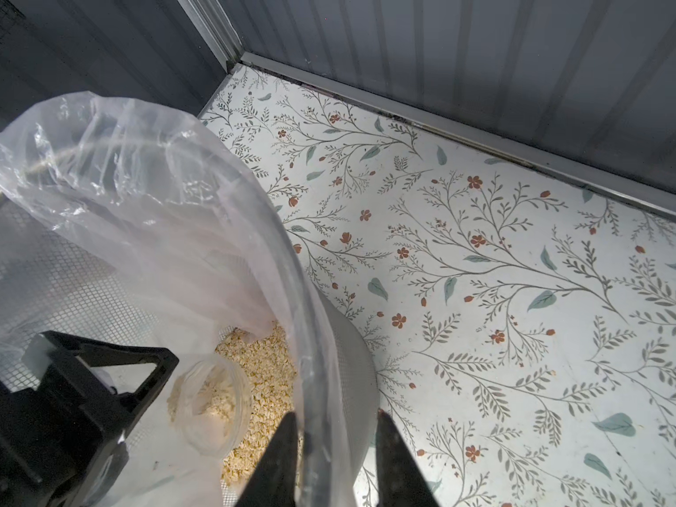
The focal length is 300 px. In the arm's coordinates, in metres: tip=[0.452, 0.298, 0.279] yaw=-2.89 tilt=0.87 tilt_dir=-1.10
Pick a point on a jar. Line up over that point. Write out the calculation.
Jar: at (208, 409)
Going straight down, the gripper lands at: (342, 430)
Offset right in the image ~ -0.212 m
Offset up in the image ~ -0.009 m (as if seen from straight overhead; perspective puts the point's pixel above the landing spot)
Image right, in the arm's axes = (cos(yaw), sin(yaw)) = (cos(-2.89), sin(-2.89)) = (-0.969, -0.249)
Image up, in the arm's axes = (-sin(yaw), cos(yaw)) = (0.249, -0.969)
Move = offset right * image right + offset up * image up = -0.212 * (-0.969, -0.249) + (-0.009) * (0.249, -0.969) = (0.203, 0.062) m
New position = tip + move = (0.452, 0.298) + (0.203, 0.062) = (0.655, 0.360) m
Distance to move = sqrt(0.203**2 + 0.062**2) = 0.212 m
Already lined up (within 0.02 m)? 0.212 >= 0.02, so no
